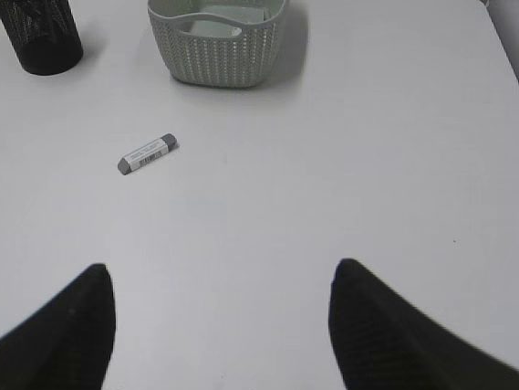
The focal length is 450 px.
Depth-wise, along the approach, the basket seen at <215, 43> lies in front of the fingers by 39.0 centimeters.
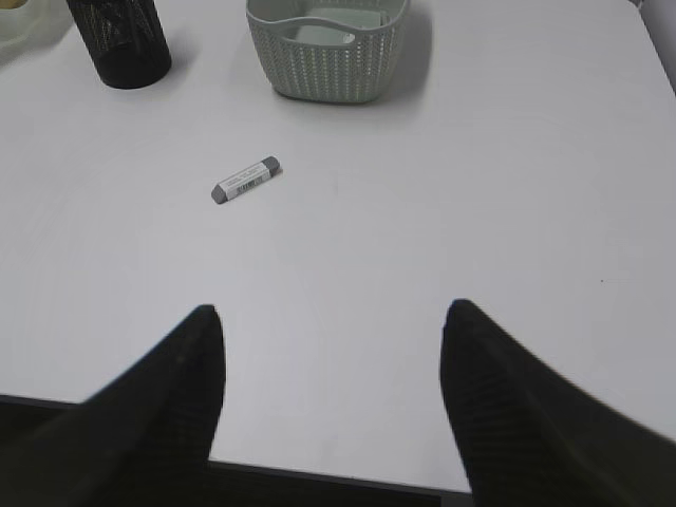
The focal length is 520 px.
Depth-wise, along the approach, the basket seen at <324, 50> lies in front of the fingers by 38.9 centimeters.
